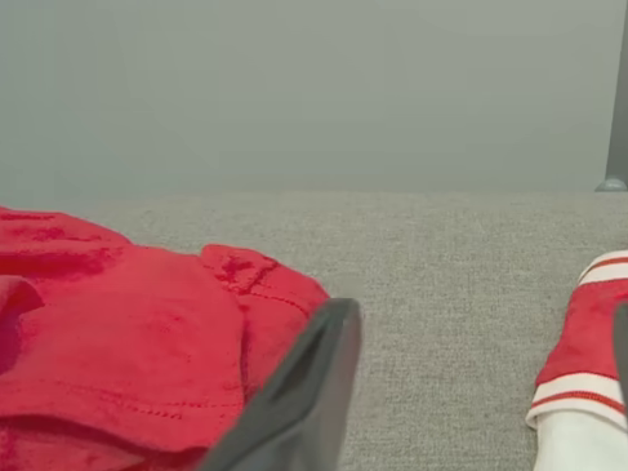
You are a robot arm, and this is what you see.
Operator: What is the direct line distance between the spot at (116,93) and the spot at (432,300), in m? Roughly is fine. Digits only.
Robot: 0.56
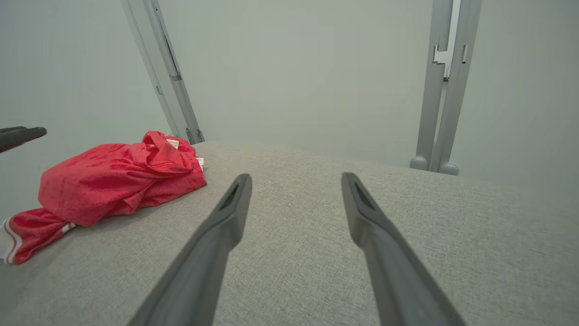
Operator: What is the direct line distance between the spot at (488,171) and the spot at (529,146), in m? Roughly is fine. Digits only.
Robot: 0.09
